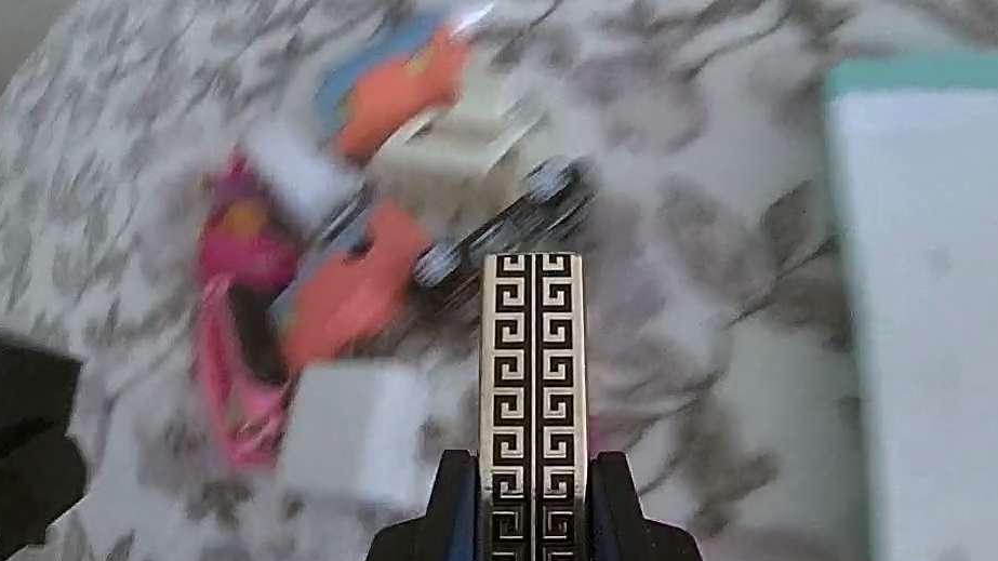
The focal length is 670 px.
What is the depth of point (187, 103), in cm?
36.6
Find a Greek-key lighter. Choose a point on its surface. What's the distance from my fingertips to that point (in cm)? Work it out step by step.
Where the fingertips would meet: at (529, 477), depth ≈ 12.9 cm
Greek-key lighter: at (535, 399), depth ≈ 11.7 cm
Ahead = object depth − fingertip depth = 11.7 − 12.9 = -1.2 cm
Right of the fingertips ≈ 0.1 cm
Down from the fingertips ≈ -1.8 cm
Straight-line distance = √(ahead² + right² + down²) = √((-1.2)² + 0.1² + (-1.8)²) = 2.2 cm
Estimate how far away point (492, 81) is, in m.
0.24
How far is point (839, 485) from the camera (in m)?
0.17
